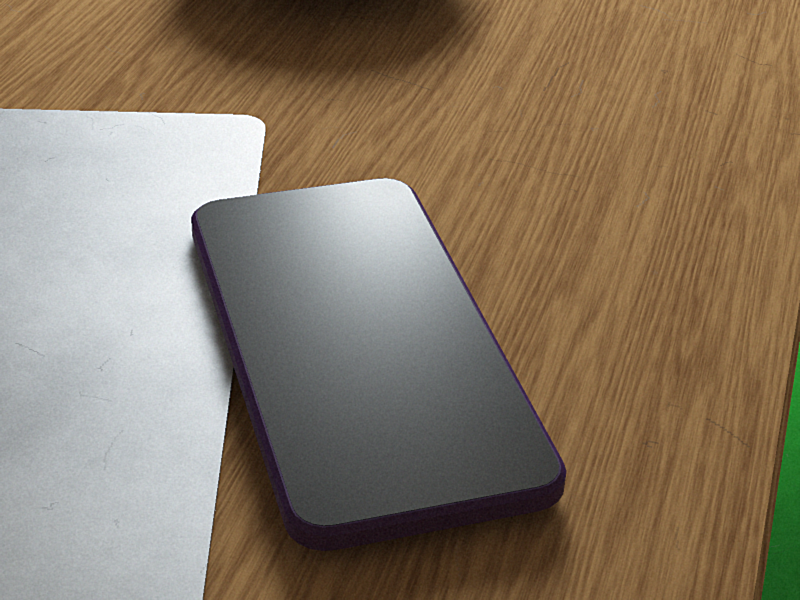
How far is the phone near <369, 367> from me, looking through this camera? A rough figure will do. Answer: about 407 millimeters
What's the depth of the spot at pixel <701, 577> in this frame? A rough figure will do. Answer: about 364 millimeters
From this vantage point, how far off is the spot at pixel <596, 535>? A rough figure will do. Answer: about 374 millimeters
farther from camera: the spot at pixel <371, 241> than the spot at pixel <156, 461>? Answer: yes
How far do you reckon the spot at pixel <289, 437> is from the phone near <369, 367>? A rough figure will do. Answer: about 35 millimeters
